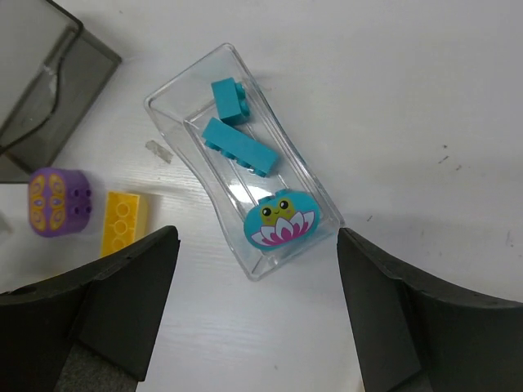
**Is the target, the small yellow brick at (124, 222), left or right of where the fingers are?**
left

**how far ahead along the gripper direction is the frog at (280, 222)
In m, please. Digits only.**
0.067

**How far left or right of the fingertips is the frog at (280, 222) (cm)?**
1.5 to the right

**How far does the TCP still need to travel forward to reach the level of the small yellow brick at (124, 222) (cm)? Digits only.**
8.3

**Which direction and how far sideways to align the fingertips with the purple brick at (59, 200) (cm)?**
18.2 to the left

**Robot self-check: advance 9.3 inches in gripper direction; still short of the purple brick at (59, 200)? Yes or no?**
No.

